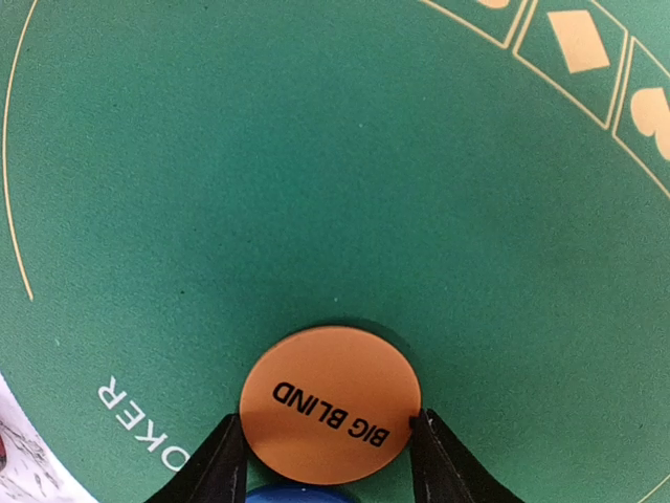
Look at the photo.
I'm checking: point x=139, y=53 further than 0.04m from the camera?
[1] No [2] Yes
2
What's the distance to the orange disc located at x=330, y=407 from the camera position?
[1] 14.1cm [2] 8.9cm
2
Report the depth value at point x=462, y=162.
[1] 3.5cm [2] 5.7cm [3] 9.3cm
3
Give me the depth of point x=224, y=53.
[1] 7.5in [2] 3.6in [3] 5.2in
2
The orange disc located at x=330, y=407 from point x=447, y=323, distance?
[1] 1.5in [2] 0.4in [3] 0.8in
1
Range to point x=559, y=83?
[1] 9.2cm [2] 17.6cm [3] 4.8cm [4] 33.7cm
1
